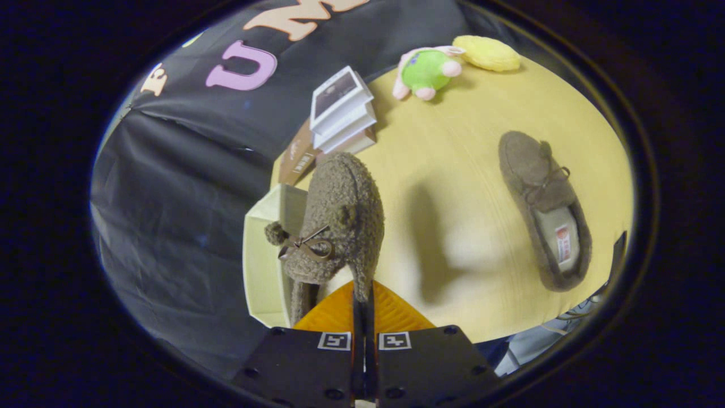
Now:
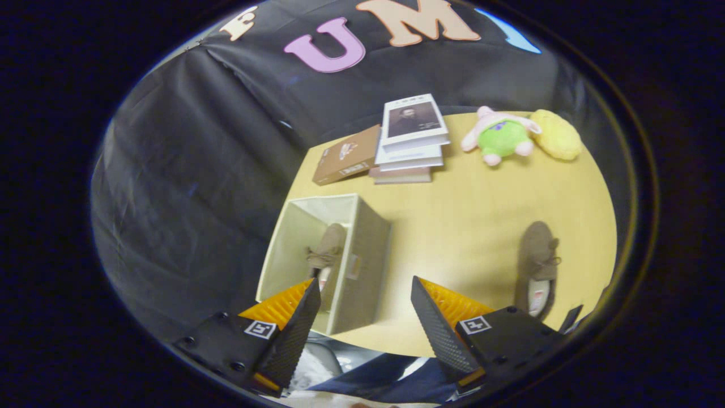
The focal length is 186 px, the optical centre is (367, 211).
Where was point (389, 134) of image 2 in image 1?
[316, 115]
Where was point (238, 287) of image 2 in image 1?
hidden
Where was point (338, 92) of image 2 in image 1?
[272, 101]
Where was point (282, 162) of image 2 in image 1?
[254, 184]
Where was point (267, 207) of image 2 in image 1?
hidden
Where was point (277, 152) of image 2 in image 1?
[246, 177]
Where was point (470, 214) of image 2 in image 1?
[427, 157]
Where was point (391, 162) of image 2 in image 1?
[327, 140]
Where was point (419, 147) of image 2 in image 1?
[347, 114]
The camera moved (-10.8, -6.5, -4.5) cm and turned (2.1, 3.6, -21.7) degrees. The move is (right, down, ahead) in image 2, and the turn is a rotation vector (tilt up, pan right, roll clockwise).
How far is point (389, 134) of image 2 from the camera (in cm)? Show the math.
Same point in image 1: (316, 115)
Lens distortion: too large to triangulate
Estimated depth ≈ 46.1 cm
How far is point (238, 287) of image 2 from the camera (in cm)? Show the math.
Same point in image 1: hidden, so can't triangulate
Estimated depth ≈ 64.0 cm
